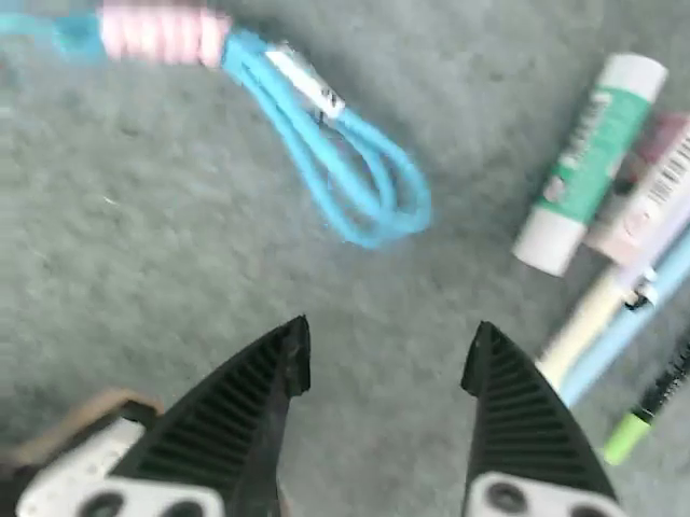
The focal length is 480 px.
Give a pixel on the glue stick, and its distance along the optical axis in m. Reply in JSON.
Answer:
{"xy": [588, 162], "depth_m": 0.180}

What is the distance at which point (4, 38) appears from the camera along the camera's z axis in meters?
0.166

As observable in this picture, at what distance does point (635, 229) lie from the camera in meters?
0.189

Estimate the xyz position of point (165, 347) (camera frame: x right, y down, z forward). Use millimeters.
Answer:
(-79, 37, 204)

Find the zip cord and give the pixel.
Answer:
(349, 184)

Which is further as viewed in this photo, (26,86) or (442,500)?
(442,500)

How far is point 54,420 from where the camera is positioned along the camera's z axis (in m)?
0.209

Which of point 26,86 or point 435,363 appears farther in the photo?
point 435,363

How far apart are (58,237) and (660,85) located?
0.788ft

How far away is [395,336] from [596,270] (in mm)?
91

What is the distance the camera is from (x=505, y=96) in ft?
0.613

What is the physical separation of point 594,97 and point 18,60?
0.208 m

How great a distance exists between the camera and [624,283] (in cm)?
20.1

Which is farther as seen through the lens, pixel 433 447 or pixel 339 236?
pixel 433 447

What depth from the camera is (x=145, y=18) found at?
164 mm

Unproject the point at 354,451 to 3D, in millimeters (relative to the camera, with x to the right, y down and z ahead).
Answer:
(0, 89, 225)

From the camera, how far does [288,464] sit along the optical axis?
8.81 inches

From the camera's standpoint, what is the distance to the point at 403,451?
22.8 cm

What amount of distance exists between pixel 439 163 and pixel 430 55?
0.040m
